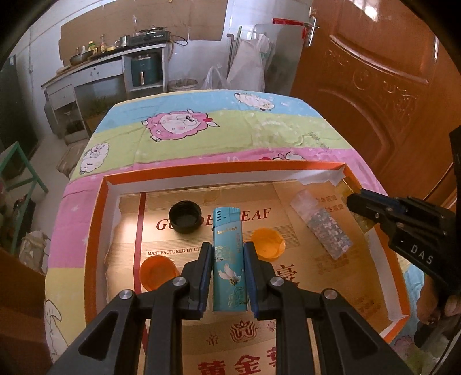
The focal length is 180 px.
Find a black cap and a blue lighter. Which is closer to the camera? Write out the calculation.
Black cap: pixel (184, 215), depth ≈ 16.1 cm
Blue lighter: pixel (229, 290), depth ≈ 10.2 cm
Compare the depths: 10.2 < 16.1
Closer: blue lighter
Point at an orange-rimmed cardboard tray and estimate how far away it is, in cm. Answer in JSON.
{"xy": [130, 229], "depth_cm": 15.0}
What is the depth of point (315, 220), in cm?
16.2
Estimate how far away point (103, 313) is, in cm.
4.7
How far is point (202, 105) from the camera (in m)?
0.322
